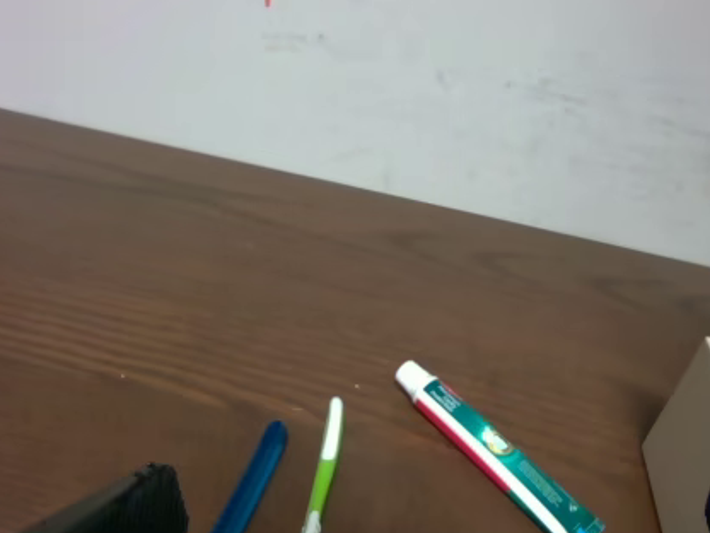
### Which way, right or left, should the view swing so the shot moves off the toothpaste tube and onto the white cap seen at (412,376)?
Left

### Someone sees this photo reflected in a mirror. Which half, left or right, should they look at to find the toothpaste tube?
Left

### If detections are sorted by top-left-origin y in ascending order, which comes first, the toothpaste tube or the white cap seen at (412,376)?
The white cap

